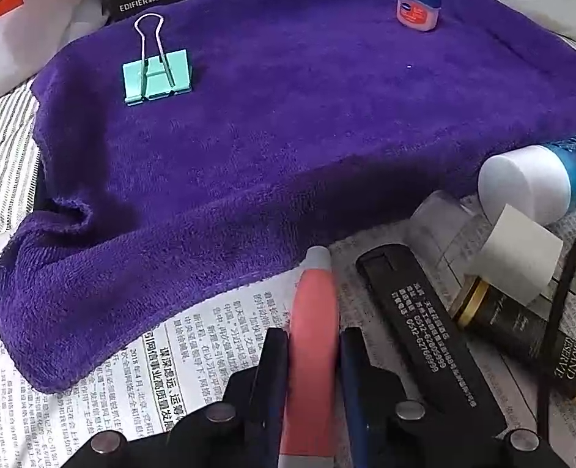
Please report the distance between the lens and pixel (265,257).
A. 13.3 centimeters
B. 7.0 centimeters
A
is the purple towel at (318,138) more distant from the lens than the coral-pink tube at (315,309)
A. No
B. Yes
B
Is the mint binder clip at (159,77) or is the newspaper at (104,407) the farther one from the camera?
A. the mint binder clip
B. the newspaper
A
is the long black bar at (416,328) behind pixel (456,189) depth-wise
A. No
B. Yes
A
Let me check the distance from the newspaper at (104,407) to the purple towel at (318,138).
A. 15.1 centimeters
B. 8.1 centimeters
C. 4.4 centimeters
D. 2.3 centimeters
A
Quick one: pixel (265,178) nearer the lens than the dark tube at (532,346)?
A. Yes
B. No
B
